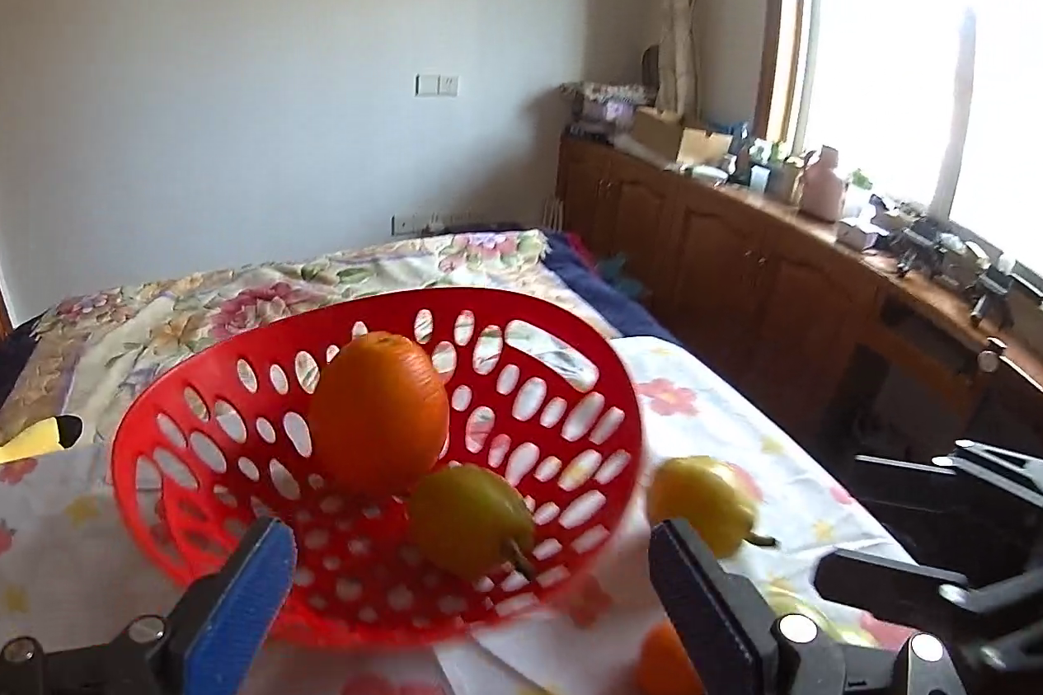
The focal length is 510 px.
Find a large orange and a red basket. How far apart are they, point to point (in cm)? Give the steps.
Large orange: at (379, 410), depth ≈ 24.3 cm
Red basket: at (210, 448), depth ≈ 24.3 cm
Gap in the image plane ≈ 9.7 cm
Depth gap = 24.3 - 24.3 = 0.0 cm
Total distance = sqrt(gap in the image plane^2 + depth gap^2) = sqrt(9.7^2 + 0.0^2) = 9.7 cm
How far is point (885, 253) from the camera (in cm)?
102.3
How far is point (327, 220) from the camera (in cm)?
191.6
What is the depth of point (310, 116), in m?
1.639
